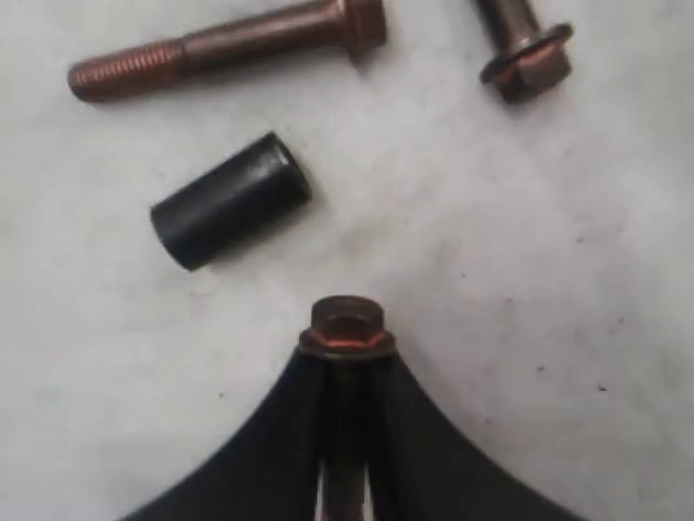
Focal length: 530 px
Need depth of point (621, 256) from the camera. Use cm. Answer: Approx. 13.9 centimetres
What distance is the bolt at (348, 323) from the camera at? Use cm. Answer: Approx. 10.6 centimetres
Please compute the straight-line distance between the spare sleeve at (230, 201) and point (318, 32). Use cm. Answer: Approx. 4.5 centimetres
